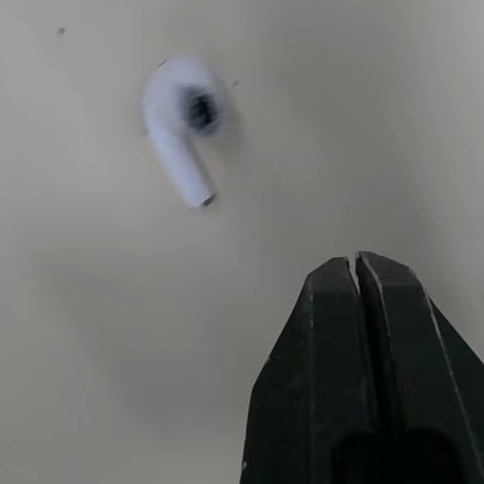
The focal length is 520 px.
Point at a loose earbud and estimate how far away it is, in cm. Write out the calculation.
Location: (179, 129)
Edge pixels: (155, 149), (229, 111)
Size in pixels = sqrt((229 - 155)^2 + (149 - 111)^2) = 83 px
True size: about 1.8 cm
Distance = focal length * true size / size in pixels = 520 * 1.8 / 83 = 11.3 cm
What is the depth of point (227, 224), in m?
0.12
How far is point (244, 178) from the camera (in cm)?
11.7
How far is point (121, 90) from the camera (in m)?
0.11
